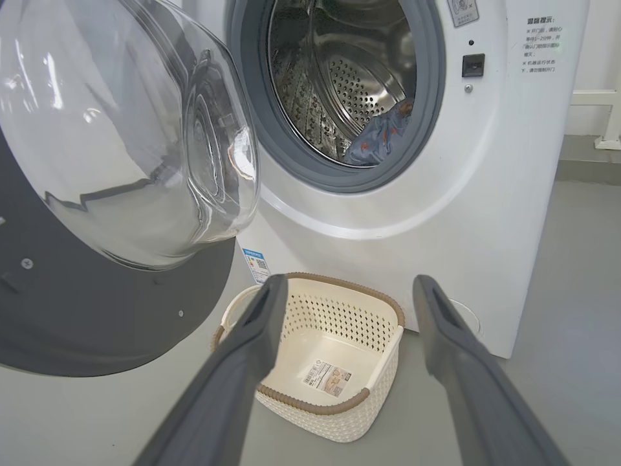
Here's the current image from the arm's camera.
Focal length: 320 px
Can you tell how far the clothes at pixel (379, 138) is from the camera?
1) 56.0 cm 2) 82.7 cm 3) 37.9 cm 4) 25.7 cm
1
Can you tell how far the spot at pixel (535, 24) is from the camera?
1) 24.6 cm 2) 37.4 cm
1
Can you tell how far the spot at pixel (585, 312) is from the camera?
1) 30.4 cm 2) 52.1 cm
2
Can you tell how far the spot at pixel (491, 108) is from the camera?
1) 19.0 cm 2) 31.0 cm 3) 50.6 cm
2
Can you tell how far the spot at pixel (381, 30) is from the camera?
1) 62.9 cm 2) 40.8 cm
1
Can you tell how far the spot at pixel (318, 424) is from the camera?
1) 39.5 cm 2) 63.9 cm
1
